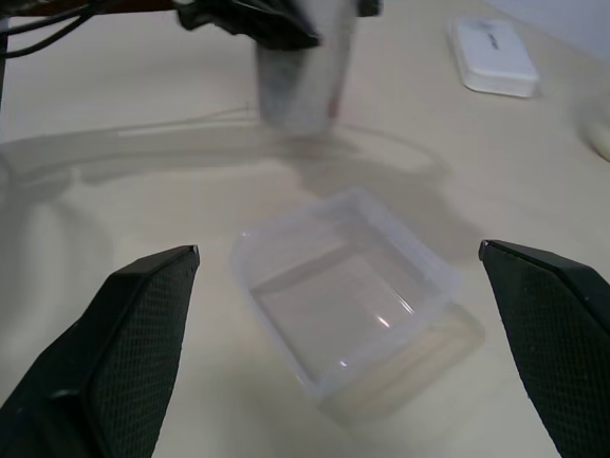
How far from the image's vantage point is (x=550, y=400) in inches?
2.91

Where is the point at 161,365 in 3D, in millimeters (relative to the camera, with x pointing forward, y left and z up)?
(78, 27, -25)

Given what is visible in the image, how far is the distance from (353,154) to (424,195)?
0.077m

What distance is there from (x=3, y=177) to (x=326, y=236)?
0.258 metres

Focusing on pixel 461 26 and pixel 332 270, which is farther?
pixel 461 26

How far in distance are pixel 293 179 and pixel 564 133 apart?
322mm

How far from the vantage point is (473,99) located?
49.4 centimetres

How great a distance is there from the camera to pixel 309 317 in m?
0.258

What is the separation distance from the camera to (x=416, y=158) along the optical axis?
39.0 cm

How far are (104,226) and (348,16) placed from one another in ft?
0.715

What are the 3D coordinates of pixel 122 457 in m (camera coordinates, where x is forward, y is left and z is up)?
(0.063, 0.027, -0.034)

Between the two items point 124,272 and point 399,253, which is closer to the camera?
point 124,272

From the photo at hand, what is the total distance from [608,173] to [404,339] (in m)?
0.308

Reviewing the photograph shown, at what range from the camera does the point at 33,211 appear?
30.5 cm

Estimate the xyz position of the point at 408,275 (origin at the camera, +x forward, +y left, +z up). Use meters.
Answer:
(0.288, -0.072, -0.032)

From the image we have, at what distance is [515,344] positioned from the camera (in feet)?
0.285

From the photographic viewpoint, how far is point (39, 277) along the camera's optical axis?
265 millimetres

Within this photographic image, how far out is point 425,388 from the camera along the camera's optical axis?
0.231 m

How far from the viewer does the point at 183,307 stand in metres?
0.093

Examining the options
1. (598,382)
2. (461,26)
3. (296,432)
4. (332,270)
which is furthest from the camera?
(461,26)

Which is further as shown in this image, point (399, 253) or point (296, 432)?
point (399, 253)

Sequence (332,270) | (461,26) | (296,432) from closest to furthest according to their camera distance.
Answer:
(296,432) → (332,270) → (461,26)
